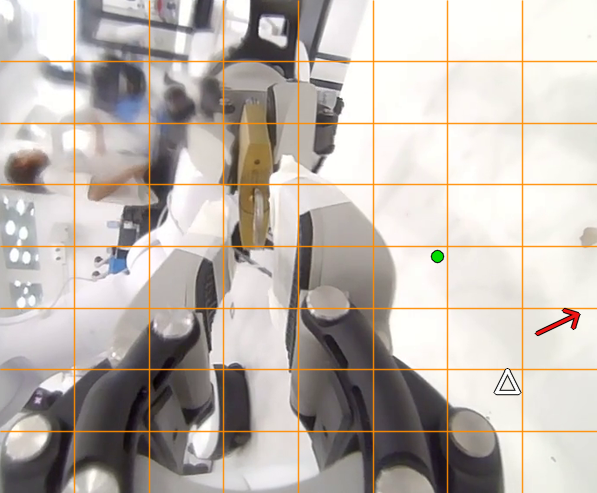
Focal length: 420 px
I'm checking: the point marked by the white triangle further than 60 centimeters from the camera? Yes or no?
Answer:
no
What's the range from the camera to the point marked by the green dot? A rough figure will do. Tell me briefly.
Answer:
Roughly 42 centimeters from the viewpoint.
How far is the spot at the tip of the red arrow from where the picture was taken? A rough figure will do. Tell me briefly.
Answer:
Maybe 28 centimeters.
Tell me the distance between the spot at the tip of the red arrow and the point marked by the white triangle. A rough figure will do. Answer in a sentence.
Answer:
I get 8 centimeters.
